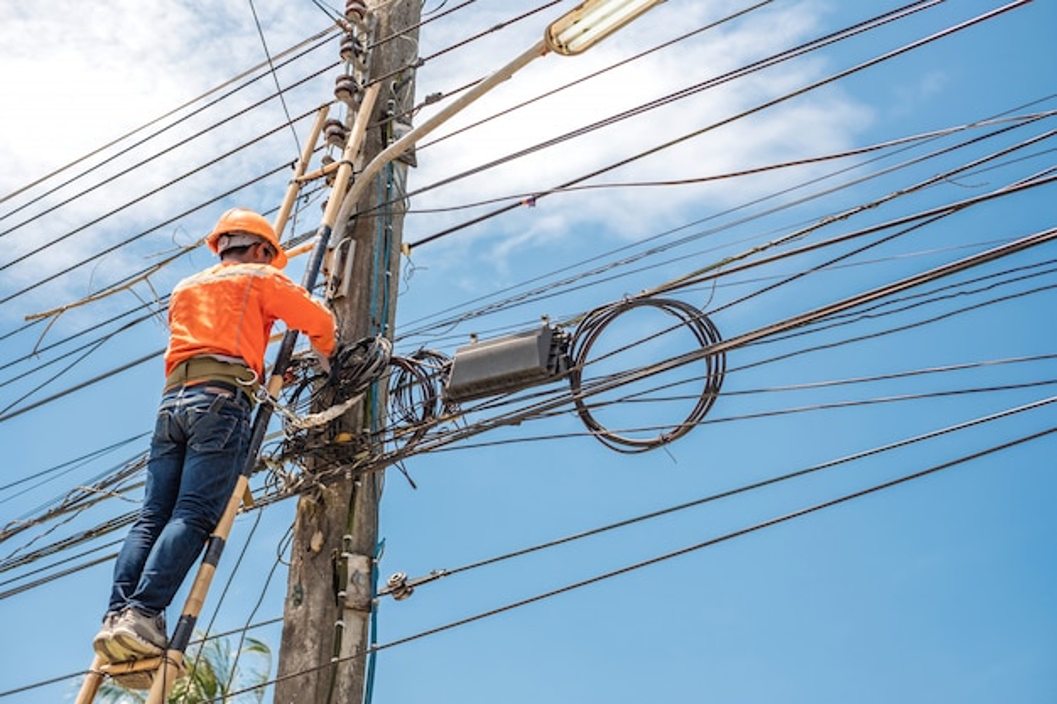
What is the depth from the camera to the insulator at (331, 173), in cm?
806.2
